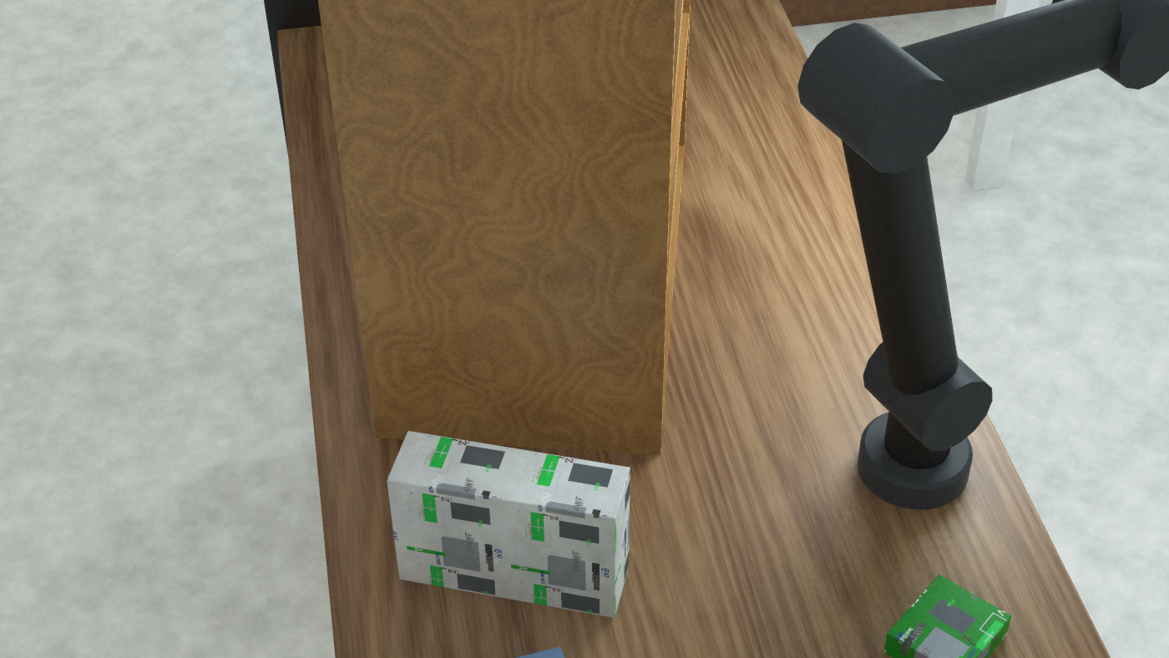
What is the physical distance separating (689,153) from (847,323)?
33.0 cm

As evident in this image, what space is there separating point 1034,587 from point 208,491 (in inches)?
57.68

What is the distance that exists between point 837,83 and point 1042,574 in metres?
0.534

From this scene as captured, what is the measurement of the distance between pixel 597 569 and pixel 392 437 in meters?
0.296

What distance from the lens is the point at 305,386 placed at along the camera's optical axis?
2765 mm

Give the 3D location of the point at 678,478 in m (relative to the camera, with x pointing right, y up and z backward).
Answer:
(0.088, -0.140, -1.600)

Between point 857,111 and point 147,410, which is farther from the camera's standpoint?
point 147,410

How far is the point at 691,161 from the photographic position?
1962 mm

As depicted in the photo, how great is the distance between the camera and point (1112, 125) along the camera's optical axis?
3.273 m

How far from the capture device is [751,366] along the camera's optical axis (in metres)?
1.711

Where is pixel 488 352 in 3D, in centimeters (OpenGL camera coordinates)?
(-8.7, -2.2, -155.1)

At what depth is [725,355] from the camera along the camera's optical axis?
1.723 metres

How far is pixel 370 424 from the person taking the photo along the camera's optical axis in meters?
1.655

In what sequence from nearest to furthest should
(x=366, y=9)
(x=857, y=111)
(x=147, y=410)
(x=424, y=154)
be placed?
(x=857, y=111), (x=366, y=9), (x=424, y=154), (x=147, y=410)

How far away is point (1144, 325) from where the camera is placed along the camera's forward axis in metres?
2.855

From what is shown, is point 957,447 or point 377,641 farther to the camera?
point 957,447

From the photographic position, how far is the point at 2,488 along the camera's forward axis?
2.606m
